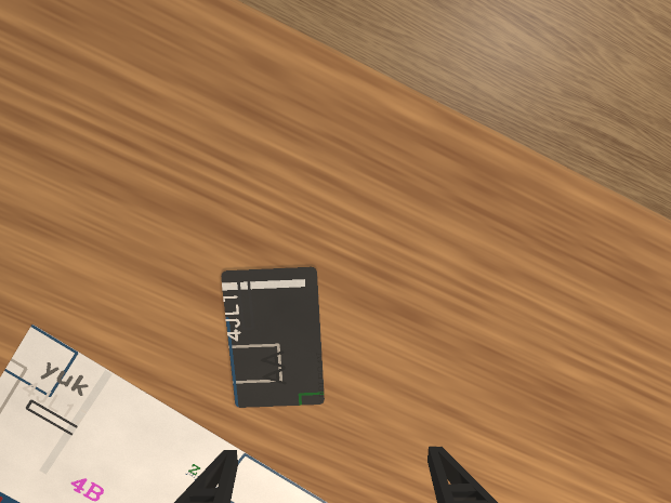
**Question:** Which of these two is further from the camera: the spot at pixel x=225, y=208, the spot at pixel x=246, y=499?
**Answer:** the spot at pixel x=246, y=499

**Question:** i need the depth for the card at x=274, y=336
(in centimetres)
**Answer:** 26.1 cm

**Question:** Quick one: depth of the spot at pixel x=438, y=401, in centimetres?
**Answer:** 27.2 cm

**Question:** When you look at this picture and think about how far things are from the camera, which would you say is nearer, the spot at pixel x=354, y=438 or the spot at pixel x=275, y=143?
**Answer:** the spot at pixel x=275, y=143

